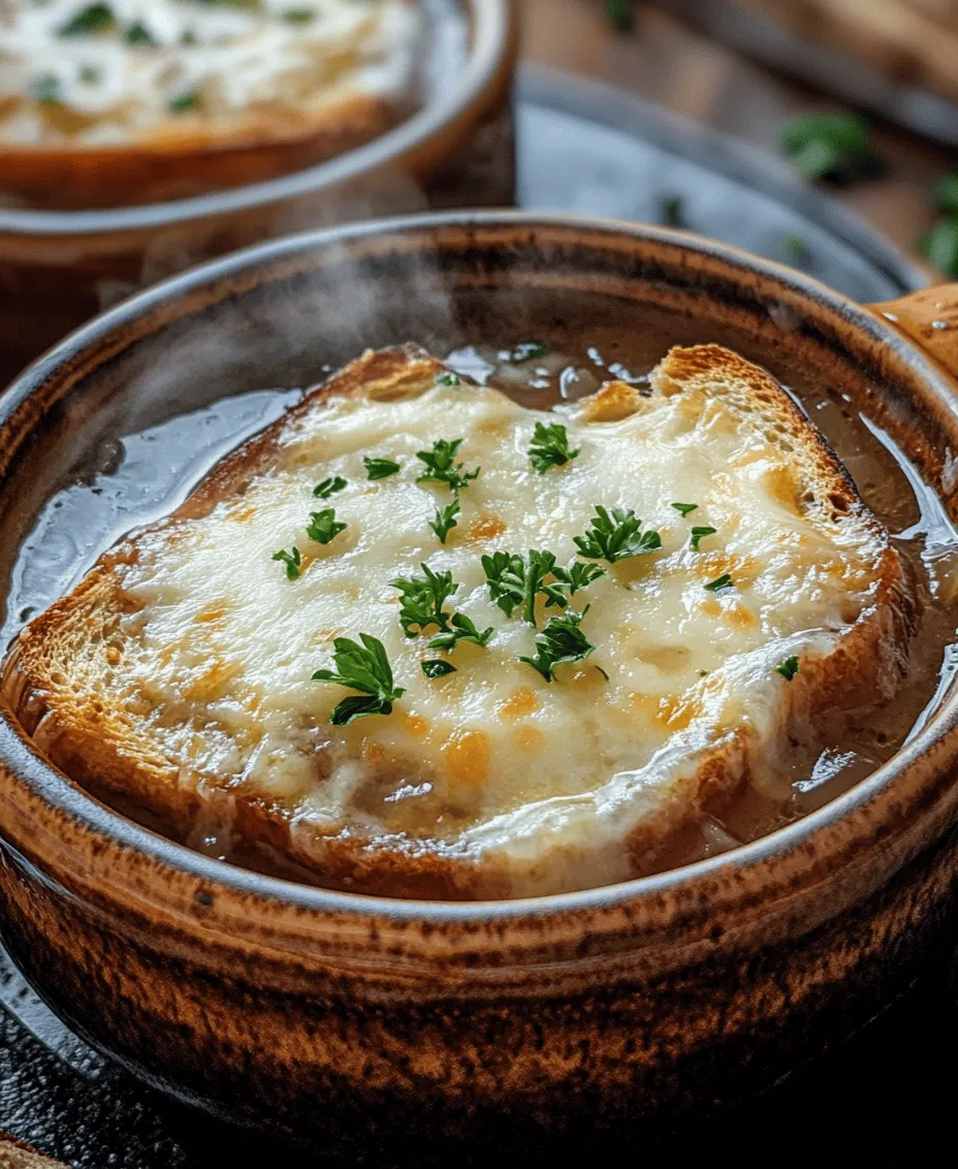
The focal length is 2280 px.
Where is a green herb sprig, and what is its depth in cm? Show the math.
Location: (361, 680)
Endpoints: (360, 634), (365, 717)
Size in the image = √((365 - 360)² + (717 - 634)²) = 83 px
True size ≈ 1.1 cm
Distance = focal length · true size / size in the image = 2280 · 1.1 / 83 = 30.2 cm
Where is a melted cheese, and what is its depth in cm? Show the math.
Location: (497, 701)
Endpoints: (123, 672), (870, 578)
Size in the image = √((870 - 123)² + (672 - 578)²) = 753 px
True size ≈ 10.1 cm
Distance = focal length · true size / size in the image = 2280 · 10.1 / 753 = 30.6 cm
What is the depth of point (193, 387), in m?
0.362
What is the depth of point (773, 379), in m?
0.349
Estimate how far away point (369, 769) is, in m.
0.290
